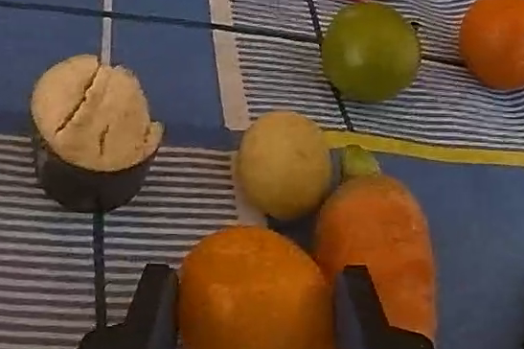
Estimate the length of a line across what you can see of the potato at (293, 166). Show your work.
Actual size ≈ 2.7 cm
Opposite edges: (233, 166), (333, 166)
Apparent size = 333 − 233 = 100 px
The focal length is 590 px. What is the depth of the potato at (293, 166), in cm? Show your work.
Depth = focal length × actual size ÷ apparent size = 590 × 2.7 ÷ 100 = 15.9 cm
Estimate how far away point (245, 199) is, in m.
0.162
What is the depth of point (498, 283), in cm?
16.8
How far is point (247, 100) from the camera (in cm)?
18.5
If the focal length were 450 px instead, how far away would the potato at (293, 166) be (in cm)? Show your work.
Depth = focal length × actual size ÷ apparent size = 450 × 2.7 ÷ 100 = 12.2 cm
